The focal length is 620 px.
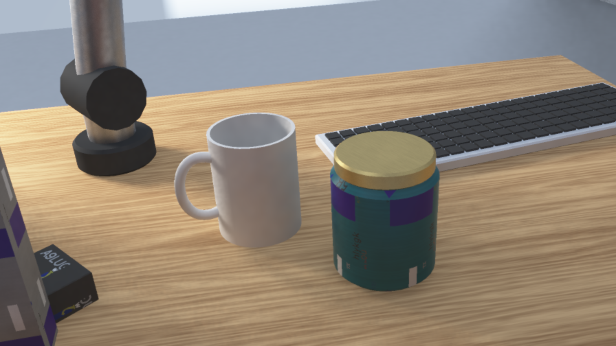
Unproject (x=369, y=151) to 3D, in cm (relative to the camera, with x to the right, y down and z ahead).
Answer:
(5.0, -1.8, 50.2)

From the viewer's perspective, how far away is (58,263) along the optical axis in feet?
1.74

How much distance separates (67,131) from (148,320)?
451mm

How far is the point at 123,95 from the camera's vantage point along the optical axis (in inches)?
27.82

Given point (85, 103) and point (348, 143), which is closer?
point (348, 143)

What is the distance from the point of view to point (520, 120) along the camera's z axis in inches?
30.45

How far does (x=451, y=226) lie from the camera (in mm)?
601

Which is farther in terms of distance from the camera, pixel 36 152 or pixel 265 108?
pixel 265 108

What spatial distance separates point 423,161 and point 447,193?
0.19 meters

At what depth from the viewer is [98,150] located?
2.355 ft

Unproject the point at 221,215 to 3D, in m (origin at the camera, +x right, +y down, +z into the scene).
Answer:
(-0.082, 0.041, 0.591)

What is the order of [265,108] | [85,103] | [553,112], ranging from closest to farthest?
[85,103], [553,112], [265,108]

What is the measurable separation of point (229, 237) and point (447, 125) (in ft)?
1.08

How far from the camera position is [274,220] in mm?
578

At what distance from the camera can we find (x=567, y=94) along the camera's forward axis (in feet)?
2.76

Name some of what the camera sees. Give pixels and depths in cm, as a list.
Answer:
- keyboard (502,126): 76.5 cm
- jar (384,209): 47.5 cm
- mug (249,179): 55.3 cm

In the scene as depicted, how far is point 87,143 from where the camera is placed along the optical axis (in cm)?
73.7

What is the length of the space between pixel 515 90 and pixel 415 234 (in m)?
0.50
